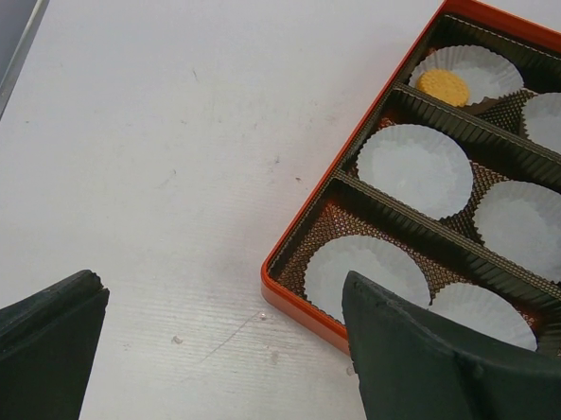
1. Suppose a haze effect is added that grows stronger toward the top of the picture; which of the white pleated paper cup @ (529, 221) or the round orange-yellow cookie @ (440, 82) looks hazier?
the round orange-yellow cookie
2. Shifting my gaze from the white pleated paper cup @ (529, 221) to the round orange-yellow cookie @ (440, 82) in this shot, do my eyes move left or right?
left
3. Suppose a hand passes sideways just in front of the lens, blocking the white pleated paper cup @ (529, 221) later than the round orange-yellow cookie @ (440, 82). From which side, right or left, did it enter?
left
